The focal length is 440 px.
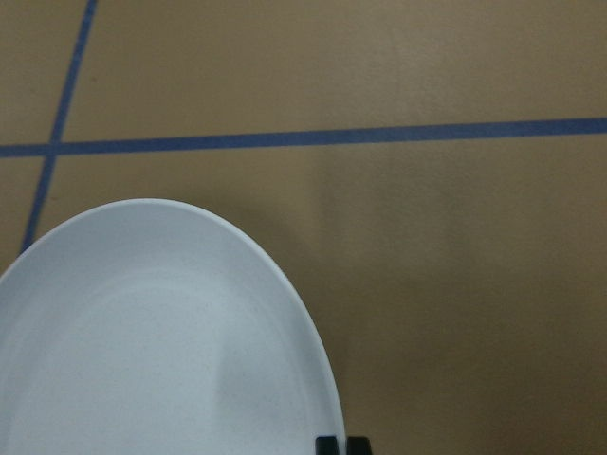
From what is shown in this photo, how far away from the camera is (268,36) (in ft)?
1.012

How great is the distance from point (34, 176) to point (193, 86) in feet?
0.428

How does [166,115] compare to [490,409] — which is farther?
[166,115]

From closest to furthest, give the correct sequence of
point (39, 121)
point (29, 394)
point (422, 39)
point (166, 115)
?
point (29, 394)
point (422, 39)
point (166, 115)
point (39, 121)

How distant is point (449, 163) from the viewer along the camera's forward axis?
9.97 inches

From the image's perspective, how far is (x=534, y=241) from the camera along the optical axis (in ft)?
0.757

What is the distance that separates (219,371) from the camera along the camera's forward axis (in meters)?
0.213

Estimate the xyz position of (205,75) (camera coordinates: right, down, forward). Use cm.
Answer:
(-7.0, -10.6, 30.9)

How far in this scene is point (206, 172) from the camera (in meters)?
0.284

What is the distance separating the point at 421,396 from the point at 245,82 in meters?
0.224

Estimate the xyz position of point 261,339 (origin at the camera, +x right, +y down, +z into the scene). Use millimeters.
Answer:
(-21, 54, 208)

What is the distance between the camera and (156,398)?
0.219 m

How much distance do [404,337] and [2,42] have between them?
0.395 metres

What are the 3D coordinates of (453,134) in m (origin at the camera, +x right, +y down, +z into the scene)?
(0.088, -0.054, 0.258)

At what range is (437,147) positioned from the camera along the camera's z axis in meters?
0.258

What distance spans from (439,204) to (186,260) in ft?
0.462

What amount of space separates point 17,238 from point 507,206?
313mm

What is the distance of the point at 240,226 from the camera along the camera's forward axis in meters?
0.267

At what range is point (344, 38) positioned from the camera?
0.967 ft

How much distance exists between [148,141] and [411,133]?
175 millimetres

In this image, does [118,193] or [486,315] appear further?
[118,193]

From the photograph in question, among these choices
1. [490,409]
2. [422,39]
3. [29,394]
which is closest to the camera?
[490,409]

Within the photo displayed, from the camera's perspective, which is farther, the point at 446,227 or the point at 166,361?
the point at 446,227
